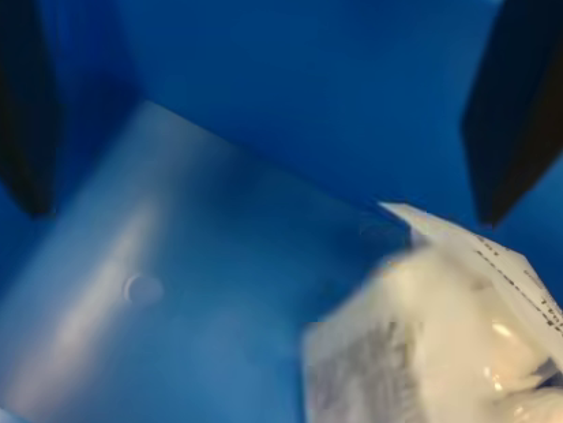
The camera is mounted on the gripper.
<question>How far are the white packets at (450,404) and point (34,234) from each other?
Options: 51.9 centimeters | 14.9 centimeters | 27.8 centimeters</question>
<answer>14.9 centimeters</answer>
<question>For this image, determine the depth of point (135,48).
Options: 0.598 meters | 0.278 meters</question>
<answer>0.278 meters</answer>
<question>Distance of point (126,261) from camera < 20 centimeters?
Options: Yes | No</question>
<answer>No</answer>
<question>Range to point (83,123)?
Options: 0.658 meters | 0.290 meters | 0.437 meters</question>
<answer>0.290 meters</answer>
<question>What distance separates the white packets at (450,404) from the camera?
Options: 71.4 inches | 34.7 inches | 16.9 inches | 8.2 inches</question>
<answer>8.2 inches</answer>
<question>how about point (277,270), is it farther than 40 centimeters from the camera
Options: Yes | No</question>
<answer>No</answer>
